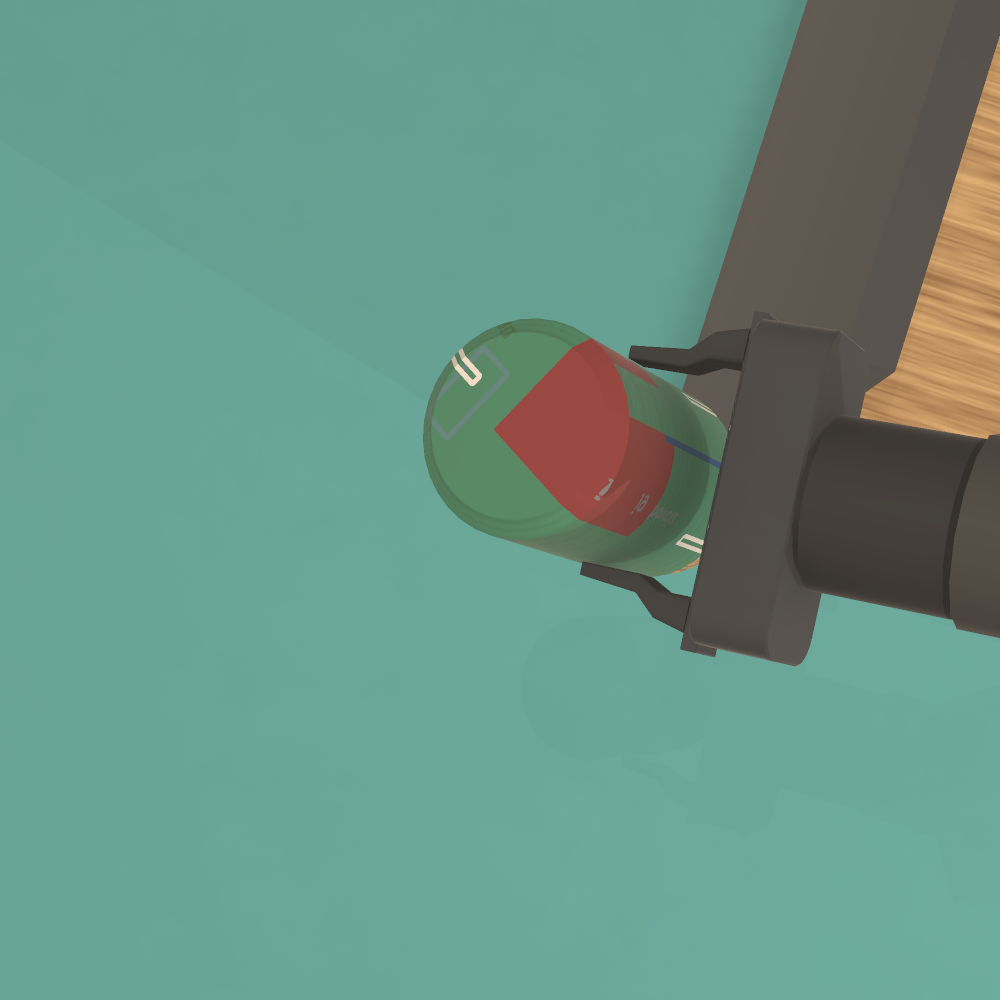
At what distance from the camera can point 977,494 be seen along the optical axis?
2.140 feet

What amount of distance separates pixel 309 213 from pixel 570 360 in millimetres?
1062

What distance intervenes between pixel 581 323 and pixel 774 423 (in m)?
1.017

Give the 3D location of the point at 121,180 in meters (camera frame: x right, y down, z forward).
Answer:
(-0.312, -0.263, 1.700)

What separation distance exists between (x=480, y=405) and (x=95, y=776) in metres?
1.057

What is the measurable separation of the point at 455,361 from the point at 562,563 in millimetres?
996

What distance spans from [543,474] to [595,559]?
6.9 centimetres

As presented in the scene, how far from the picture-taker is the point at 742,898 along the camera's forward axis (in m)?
1.659

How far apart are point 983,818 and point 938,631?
0.507 ft

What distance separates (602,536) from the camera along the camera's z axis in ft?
2.287

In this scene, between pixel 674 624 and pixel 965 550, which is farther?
pixel 674 624

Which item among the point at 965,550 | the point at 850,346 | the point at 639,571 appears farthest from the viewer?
the point at 639,571

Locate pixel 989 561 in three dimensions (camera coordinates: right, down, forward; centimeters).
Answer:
(15.4, 1.9, 65.0)

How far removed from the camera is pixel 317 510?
1680mm

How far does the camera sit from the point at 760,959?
1.655 metres

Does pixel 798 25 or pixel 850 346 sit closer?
pixel 850 346

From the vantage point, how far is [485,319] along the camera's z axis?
5.565 ft

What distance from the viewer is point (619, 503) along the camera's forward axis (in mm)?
681

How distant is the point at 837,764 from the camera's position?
167.0 cm

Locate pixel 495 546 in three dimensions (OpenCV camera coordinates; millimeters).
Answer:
(-4, 38, 1680)

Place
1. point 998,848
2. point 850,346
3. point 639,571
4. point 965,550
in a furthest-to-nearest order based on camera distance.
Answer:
1. point 998,848
2. point 639,571
3. point 850,346
4. point 965,550

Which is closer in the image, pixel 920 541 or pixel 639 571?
pixel 920 541

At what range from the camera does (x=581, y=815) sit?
1663 millimetres
